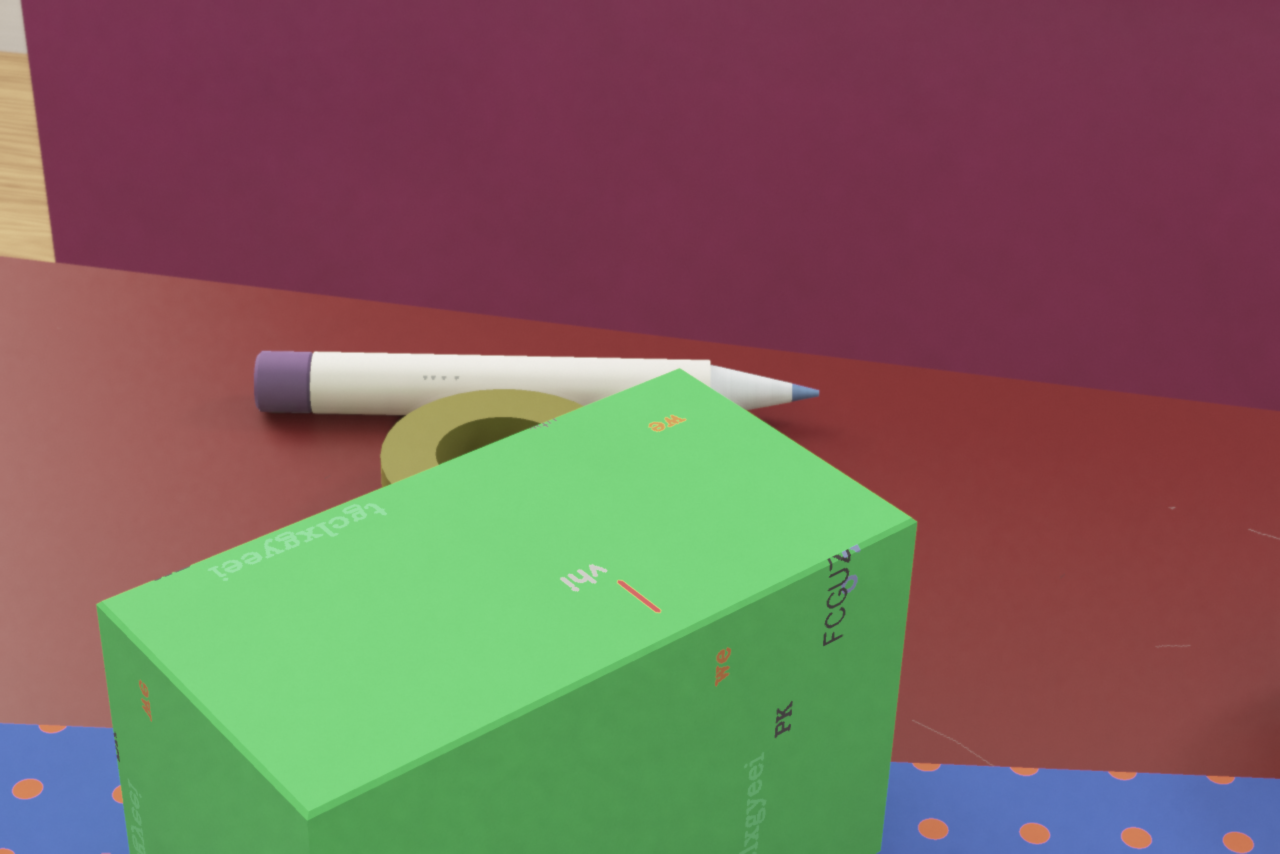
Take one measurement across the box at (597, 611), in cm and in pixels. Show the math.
Physical size ≈ 14.5 cm
Opposite edges: (97, 611), (906, 611)
Apparent size = 906 - 97 = 809 px
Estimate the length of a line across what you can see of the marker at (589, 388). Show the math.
Physical size ≈ 14.6 cm
Opposite edges: (254, 381), (818, 393)
Apparent size = √((818 - 254)² + (393 - 381)²) = 564 px
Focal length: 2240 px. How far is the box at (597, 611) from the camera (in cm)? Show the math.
Depth = focal length × physical size / apparent size = 2240 × 14.5 / 809 = 40.1 cm
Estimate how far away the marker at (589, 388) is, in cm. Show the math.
Depth = focal length × physical size / apparent size = 2240 × 14.6 / 564 = 58.0 cm
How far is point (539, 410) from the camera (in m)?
0.555
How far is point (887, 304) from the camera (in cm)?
86.8
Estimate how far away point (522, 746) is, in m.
0.361
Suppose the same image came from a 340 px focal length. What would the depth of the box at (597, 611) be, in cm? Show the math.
Depth = focal length × physical size / apparent size = 340 × 14.5 / 809 = 6.1 cm
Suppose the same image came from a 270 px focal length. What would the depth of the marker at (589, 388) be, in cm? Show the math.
Depth = focal length × physical size / apparent size = 270 × 14.6 / 564 = 7.0 cm
